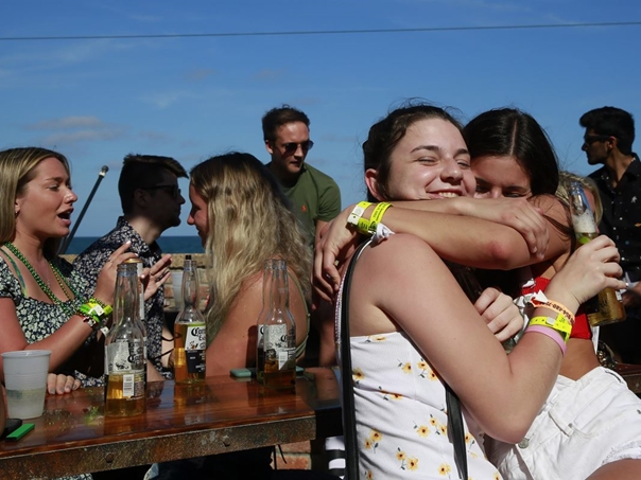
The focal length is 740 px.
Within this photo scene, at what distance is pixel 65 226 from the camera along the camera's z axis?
3592 mm

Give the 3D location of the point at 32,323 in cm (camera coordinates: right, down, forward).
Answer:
(-122, 36, 318)

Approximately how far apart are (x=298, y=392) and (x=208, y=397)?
31cm

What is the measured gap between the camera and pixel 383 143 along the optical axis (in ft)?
7.15

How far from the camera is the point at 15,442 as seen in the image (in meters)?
1.97

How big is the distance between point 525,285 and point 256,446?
3.02ft

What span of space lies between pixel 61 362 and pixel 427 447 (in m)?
1.77

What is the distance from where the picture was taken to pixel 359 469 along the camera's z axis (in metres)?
1.82

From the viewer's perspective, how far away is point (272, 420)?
220cm

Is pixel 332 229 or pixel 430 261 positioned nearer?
pixel 430 261

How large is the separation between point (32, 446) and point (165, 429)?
1.12 feet

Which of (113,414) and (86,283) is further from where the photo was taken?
(86,283)

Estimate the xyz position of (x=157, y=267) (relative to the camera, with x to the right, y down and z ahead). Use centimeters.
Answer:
(-74, 13, 341)

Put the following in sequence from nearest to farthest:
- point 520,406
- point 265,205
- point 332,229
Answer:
point 520,406, point 332,229, point 265,205

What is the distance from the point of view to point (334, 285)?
215 cm

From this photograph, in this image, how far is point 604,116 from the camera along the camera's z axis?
19.3 feet

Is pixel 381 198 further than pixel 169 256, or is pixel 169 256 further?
pixel 169 256

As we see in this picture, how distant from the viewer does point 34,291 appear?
129 inches

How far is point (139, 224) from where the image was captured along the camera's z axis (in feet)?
15.0

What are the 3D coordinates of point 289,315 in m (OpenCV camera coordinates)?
(-0.11, 0.26, 2.61)

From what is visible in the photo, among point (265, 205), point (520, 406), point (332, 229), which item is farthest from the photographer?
point (265, 205)

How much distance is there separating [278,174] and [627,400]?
180 inches

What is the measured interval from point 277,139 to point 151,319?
2.55 m
